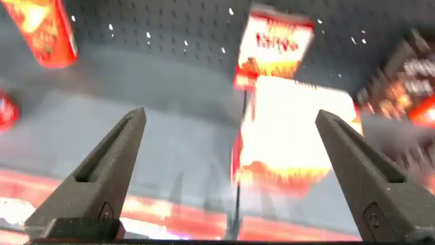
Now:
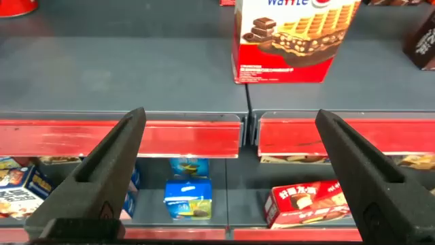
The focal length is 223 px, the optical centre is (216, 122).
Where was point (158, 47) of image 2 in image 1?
[174, 125]
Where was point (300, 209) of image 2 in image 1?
out of view
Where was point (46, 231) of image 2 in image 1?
on the gripper
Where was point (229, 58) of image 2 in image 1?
[230, 152]
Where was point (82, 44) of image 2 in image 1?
[111, 109]
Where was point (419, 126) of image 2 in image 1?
out of view
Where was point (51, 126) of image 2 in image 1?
hidden
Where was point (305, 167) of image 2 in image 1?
hidden
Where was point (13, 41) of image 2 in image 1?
[54, 94]
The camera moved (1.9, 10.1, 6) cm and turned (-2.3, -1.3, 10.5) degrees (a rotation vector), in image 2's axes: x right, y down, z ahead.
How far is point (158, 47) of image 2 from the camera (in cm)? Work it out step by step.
In image 1: (174, 125)
Lens distortion: small
With the camera's turn undone = (174, 125) rotated by (2.3, 1.3, -10.5) degrees = (180, 123)
Shift in y = 123 - 47 = 76 px
Pixels from centre = 123 - 122 = 1 px
Depth = (focal length * move down - pixels from centre * move ahead) / shift = (223 * 10.1 - 1 * 6) / 76 = (2252.3 - 6) / 76 = 2246.3 / 76 = 29.6 cm
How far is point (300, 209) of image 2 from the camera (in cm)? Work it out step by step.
In image 1: out of view, so can't triangulate
Depth by eye ≈ 44.9 cm
